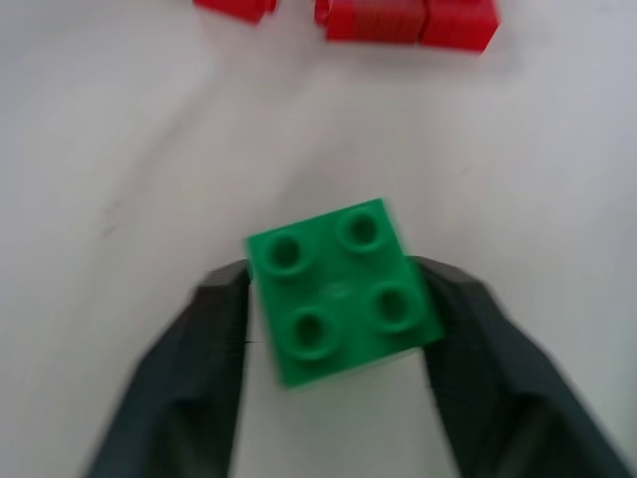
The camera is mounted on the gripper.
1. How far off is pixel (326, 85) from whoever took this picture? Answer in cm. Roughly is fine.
16 cm
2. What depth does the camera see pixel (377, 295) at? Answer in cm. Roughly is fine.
9 cm
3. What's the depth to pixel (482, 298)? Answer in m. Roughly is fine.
0.08 m
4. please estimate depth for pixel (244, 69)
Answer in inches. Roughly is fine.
6 in
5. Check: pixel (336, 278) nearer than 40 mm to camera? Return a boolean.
false
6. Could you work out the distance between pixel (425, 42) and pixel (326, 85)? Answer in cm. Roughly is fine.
5 cm
